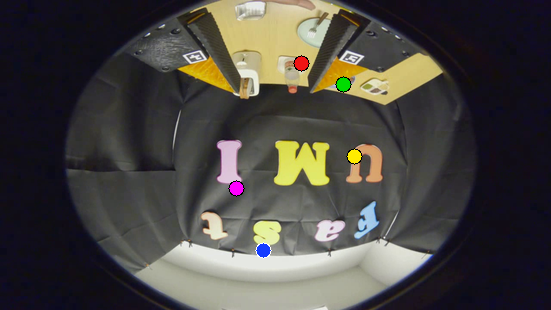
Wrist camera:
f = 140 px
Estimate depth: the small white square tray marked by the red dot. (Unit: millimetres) The picture puts the small white square tray marked by the red dot at a depth of 513 mm.
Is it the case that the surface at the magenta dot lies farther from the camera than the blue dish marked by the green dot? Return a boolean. true
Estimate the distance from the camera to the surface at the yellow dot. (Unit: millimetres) The camera is separated from the surface at the yellow dot by 832 mm.
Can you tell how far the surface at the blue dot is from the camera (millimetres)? The surface at the blue dot is at a depth of 861 mm.
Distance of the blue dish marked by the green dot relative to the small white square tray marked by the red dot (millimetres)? As the crow flies, the small white square tray marked by the red dot to the blue dish marked by the green dot is 285 mm.
